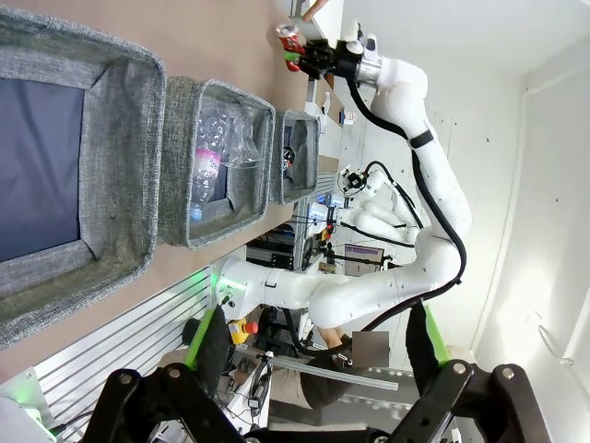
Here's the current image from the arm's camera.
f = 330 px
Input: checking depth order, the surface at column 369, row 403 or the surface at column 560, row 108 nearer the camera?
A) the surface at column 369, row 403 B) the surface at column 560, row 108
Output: B) the surface at column 560, row 108
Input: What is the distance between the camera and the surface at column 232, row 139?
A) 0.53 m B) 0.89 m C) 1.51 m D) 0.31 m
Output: A) 0.53 m
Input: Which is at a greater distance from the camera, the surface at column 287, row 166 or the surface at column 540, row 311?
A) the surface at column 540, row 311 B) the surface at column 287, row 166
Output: A) the surface at column 540, row 311
